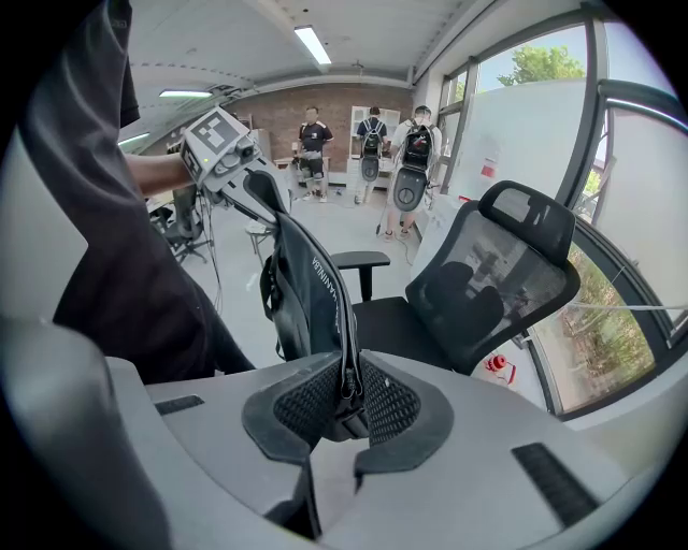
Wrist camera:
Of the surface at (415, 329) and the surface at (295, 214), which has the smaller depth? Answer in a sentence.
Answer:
In the depth comparison of the surface at (415, 329) and the surface at (295, 214), the closer one is the surface at (415, 329).
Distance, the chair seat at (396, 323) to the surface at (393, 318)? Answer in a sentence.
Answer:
The chair seat at (396, 323) and the surface at (393, 318) sit about 2.8 cm from each other.
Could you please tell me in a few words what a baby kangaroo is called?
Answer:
A joey
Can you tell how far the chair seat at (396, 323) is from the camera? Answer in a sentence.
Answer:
The estimated depth of the chair seat at (396, 323) from the camera is 69.9 cm.
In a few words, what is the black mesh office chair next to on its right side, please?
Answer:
The large windows
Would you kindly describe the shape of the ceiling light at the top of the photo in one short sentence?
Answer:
It is a long, thin rectangle.
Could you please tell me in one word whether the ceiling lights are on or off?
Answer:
On
